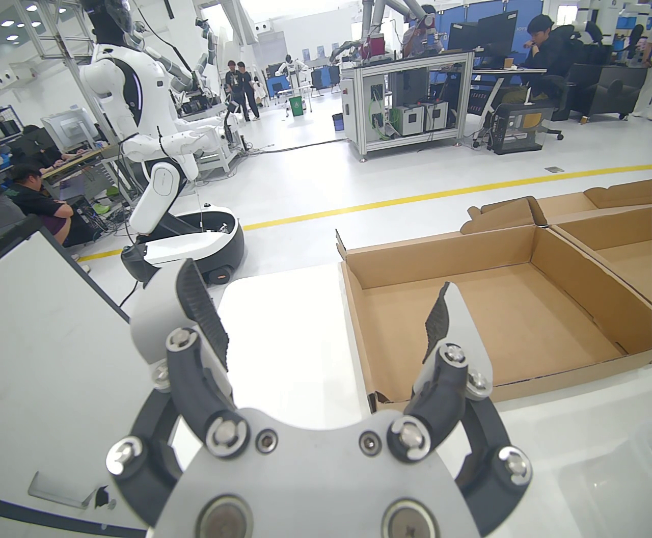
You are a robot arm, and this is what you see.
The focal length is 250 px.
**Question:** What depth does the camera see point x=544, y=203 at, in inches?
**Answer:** 22.2in

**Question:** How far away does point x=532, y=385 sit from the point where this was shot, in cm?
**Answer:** 22.7cm

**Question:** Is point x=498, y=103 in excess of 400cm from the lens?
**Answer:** nope

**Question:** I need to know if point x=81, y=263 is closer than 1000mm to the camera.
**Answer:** nope

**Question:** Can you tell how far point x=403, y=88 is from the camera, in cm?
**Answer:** 271.9cm

